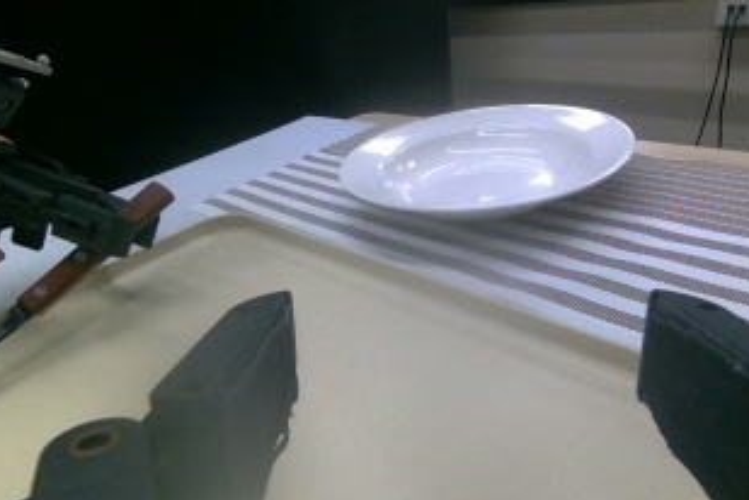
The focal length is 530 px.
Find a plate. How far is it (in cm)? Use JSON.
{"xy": [481, 163], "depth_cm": 43.6}
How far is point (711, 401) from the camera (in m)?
0.077
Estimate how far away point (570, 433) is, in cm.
19.8
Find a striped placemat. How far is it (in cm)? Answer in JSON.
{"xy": [738, 236], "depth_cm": 30.5}
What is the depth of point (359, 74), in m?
1.128
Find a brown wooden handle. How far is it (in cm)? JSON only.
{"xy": [151, 200], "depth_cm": 31.3}
